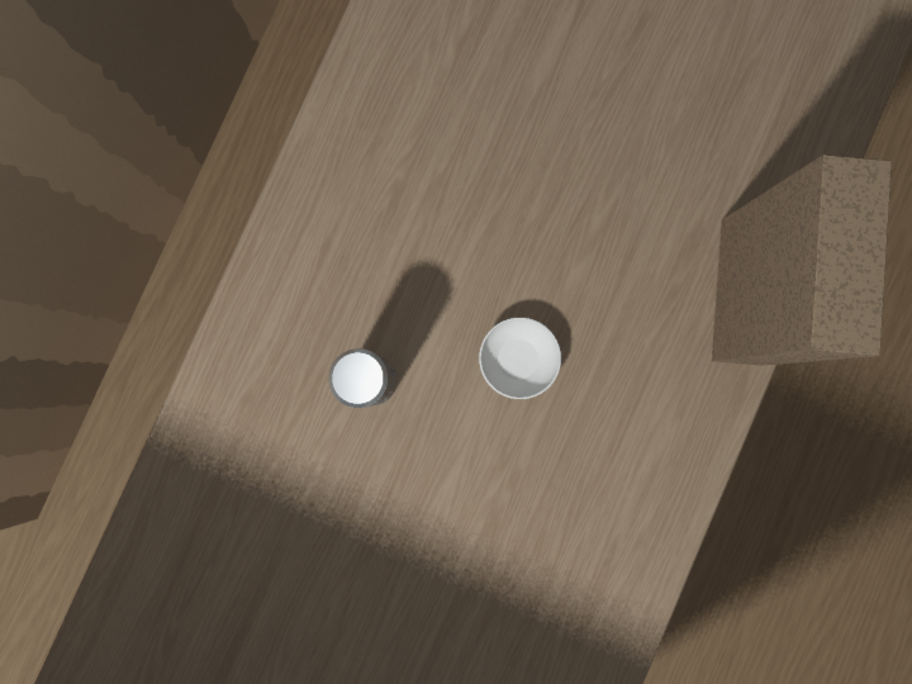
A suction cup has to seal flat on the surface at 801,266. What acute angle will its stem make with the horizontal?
about 0 degrees
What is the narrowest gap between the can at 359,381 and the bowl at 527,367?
about 9cm
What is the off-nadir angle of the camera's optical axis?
about 3 degrees
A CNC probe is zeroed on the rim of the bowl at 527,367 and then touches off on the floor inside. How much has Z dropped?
about 3cm
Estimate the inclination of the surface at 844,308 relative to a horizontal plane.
about 0 degrees
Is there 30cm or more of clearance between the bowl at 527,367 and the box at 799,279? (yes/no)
no
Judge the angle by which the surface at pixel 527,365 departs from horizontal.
about 0 degrees
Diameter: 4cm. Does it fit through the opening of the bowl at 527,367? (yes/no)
yes
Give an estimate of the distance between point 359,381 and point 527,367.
about 21cm
